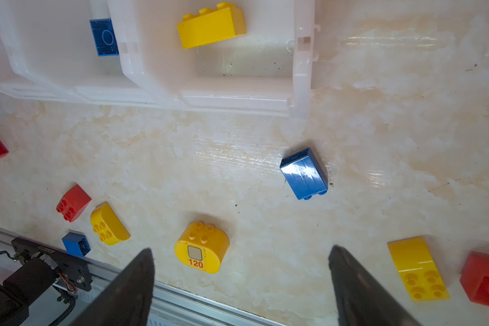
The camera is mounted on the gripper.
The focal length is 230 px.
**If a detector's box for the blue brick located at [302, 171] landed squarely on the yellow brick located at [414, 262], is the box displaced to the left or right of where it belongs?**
Right.

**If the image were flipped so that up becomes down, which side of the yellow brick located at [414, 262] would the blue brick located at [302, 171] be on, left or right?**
Left.

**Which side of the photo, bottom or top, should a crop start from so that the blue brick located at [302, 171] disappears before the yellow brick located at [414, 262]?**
Top.

